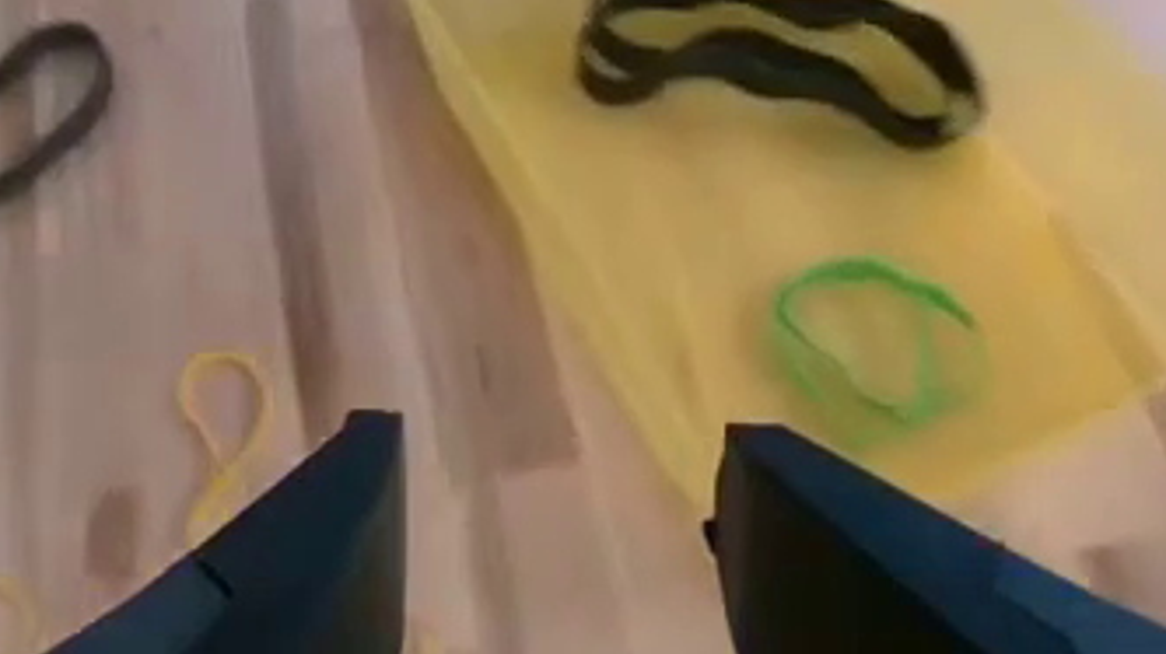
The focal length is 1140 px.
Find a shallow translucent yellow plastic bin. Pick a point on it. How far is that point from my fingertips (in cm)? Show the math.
Where the fingertips would meet: pixel (576, 452), depth ~ 10.9 cm
Shallow translucent yellow plastic bin: pixel (1118, 253), depth ~ 37.8 cm
Ahead = object depth - fingertip depth = 37.8 - 10.9 = 26.9 cm
Right of the fingertips ~ 20.7 cm
Down from the fingertips ~ -2.0 cm
Distance = sqrt(ahead**2 + right**2 + down**2) = sqrt(26.9**2 + 20.7**2 + (-2.0)**2) = 34.0 cm
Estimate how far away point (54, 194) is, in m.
0.43
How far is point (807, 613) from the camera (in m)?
0.08
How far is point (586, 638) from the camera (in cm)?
33.5
